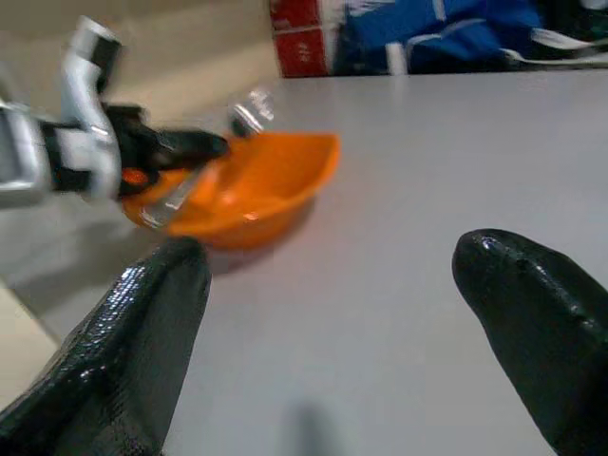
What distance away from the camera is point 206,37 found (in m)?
0.833

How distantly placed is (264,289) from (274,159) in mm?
159

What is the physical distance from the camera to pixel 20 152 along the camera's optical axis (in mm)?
215

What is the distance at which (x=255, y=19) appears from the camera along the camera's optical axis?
0.892 m

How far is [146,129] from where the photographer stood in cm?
26.9

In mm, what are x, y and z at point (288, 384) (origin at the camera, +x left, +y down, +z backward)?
(8, 86, -205)

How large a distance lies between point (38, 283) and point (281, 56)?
783 millimetres

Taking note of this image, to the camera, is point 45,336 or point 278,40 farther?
point 278,40

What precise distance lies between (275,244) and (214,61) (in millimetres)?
674

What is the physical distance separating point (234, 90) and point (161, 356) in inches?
35.24

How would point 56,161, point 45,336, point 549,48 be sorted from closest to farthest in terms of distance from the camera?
point 56,161 → point 45,336 → point 549,48

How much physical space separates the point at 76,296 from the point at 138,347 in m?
0.296

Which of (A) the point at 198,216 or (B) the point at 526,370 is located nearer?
(B) the point at 526,370

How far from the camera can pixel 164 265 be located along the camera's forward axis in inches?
3.09

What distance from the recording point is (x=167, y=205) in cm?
29.5

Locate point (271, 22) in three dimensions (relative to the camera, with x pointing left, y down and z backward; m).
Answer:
(0.079, -0.482, -0.920)

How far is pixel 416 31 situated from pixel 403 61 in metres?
0.054

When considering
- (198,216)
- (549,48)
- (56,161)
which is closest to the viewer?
(56,161)

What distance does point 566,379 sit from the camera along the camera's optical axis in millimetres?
66

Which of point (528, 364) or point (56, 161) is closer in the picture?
point (528, 364)

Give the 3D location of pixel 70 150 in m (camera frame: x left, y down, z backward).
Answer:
(0.142, -0.044, -0.233)

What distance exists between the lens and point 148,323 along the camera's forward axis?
66mm

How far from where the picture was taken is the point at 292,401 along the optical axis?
19.6 cm
